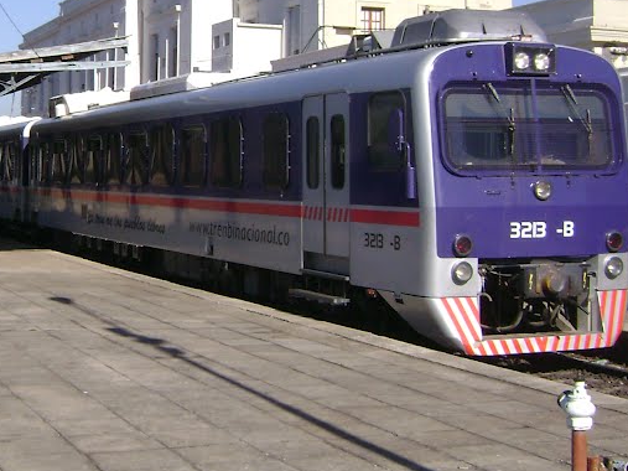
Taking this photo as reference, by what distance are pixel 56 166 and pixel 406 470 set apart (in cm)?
1941

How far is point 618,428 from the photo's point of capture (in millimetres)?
7945

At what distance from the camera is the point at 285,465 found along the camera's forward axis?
6767 millimetres

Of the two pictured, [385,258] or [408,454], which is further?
[385,258]

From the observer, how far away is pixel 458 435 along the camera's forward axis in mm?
7604

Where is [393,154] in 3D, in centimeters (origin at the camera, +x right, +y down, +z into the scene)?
(75, -77, 1162)

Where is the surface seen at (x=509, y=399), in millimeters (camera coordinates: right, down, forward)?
(1372, 1147, 8822)

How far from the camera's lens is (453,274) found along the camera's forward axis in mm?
11156

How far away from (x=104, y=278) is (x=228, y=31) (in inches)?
1241

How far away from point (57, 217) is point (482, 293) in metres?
15.1

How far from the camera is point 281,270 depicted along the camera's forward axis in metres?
14.3

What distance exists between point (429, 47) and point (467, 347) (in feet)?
9.57

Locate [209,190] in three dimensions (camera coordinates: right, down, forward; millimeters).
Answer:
(-1394, -605, 16372)

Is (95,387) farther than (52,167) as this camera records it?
No

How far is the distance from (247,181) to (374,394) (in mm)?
6545

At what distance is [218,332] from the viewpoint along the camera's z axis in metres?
12.1

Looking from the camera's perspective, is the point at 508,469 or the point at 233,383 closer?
the point at 508,469

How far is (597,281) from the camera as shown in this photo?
39.0 feet

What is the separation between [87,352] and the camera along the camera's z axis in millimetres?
10635

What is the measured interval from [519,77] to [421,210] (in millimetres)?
1663

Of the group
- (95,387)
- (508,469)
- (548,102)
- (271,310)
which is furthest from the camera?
(271,310)

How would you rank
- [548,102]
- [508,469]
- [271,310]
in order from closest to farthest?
[508,469], [548,102], [271,310]

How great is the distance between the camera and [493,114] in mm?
11498
